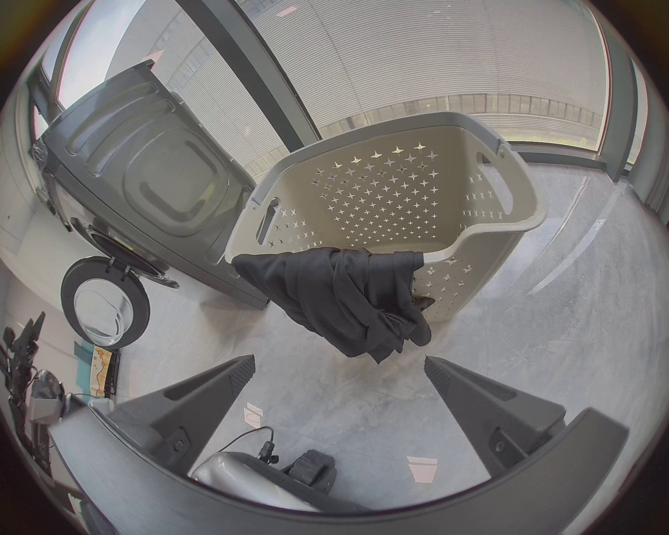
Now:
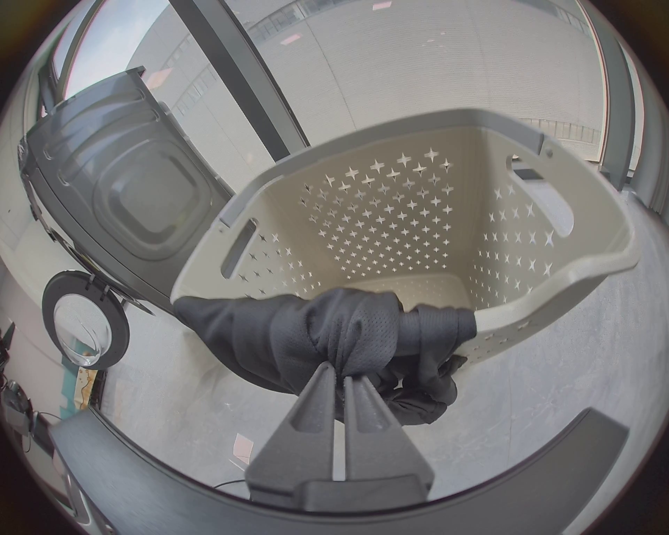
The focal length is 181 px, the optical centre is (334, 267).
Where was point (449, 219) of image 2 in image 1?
[436, 198]
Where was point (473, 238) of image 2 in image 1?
[455, 214]
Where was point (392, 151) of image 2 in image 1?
[388, 144]
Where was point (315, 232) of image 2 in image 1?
[325, 207]
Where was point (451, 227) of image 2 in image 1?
[437, 204]
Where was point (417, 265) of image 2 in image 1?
[410, 234]
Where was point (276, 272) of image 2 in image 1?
[295, 240]
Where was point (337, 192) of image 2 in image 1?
[343, 175]
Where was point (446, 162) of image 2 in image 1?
[432, 153]
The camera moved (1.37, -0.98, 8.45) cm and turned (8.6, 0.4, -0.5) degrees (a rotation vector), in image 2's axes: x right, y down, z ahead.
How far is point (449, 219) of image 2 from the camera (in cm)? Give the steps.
Same point in image 1: (436, 198)
Lens distortion: too large to triangulate
Depth by eye ~ 28.5 cm
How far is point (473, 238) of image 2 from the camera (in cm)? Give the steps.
Same point in image 1: (455, 214)
Lens distortion: too large to triangulate
Depth by eye ~ 27.5 cm
